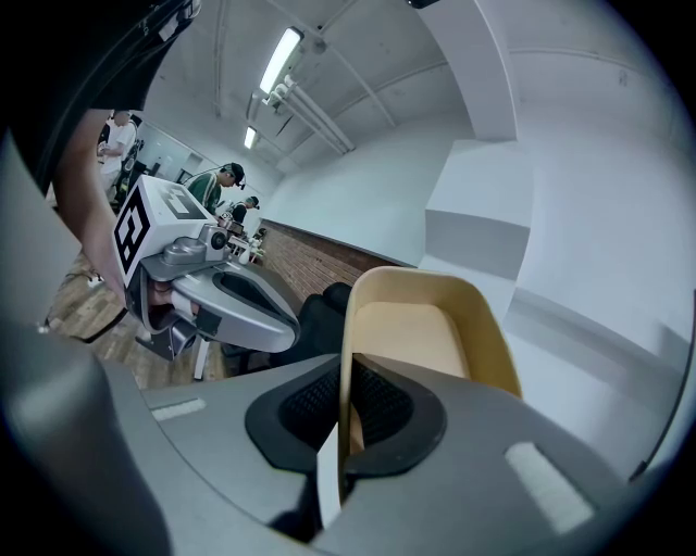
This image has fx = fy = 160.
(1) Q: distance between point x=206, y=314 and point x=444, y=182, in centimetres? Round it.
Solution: 84
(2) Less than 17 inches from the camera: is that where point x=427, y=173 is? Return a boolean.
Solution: False
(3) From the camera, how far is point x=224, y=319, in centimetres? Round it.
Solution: 9
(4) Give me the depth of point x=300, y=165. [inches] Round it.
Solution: 140
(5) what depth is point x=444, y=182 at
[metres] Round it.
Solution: 0.60
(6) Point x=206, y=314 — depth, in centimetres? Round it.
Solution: 9
